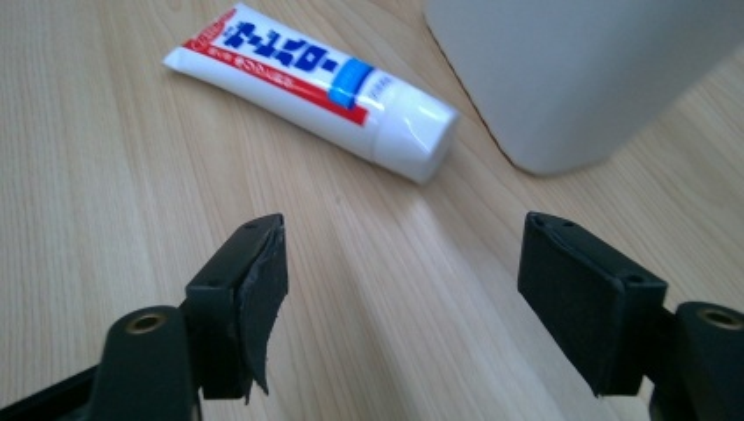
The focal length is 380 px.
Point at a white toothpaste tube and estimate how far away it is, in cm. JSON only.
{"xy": [251, 57], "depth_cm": 18.5}
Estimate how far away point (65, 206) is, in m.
0.170
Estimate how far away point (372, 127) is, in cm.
16.6
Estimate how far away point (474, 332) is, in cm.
16.0
